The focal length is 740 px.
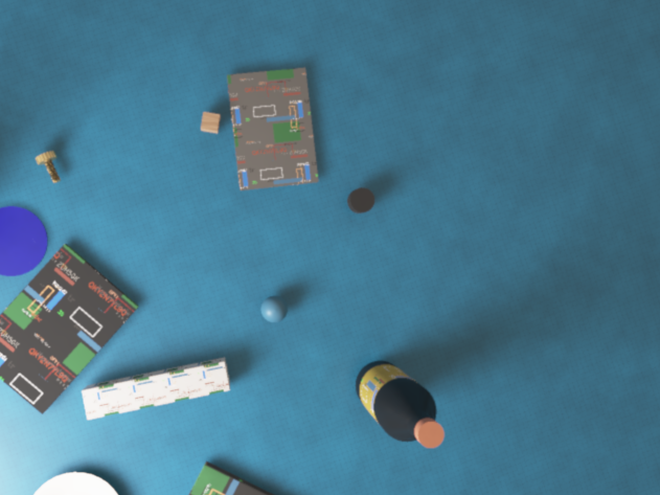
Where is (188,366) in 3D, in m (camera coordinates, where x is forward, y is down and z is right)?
(1.088, 0.175, -0.207)

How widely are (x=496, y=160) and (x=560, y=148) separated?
0.347 feet

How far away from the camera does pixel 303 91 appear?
1.12m

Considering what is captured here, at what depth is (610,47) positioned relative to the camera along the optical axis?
1.19 metres

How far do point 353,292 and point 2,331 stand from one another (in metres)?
0.52

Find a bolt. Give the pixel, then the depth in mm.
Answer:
(49,164), 1065 mm

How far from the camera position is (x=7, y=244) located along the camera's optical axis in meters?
1.07

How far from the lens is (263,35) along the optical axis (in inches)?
44.20

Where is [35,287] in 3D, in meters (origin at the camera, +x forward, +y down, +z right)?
(1.067, 0.058, -0.428)

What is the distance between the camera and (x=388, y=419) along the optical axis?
938 millimetres

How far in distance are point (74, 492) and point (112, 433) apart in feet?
0.33

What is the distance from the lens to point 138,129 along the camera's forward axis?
1.10 metres

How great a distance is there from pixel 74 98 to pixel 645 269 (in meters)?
0.92

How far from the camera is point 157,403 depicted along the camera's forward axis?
106.4 centimetres

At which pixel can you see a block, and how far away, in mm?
[210,122], 1089 mm

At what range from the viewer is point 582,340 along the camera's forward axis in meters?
1.19

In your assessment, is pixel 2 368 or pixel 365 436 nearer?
pixel 2 368

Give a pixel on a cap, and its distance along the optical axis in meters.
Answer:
[361, 200], 1.110 meters
